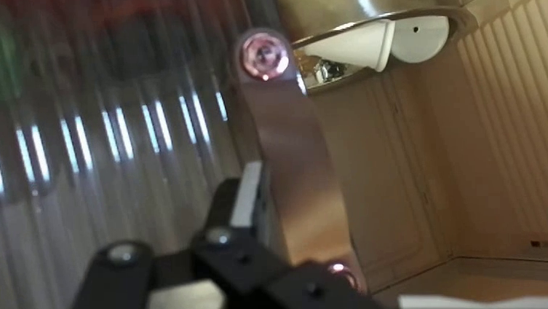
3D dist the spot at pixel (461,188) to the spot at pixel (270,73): 0.357 metres
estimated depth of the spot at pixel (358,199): 0.494 metres
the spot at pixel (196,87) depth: 0.174 metres
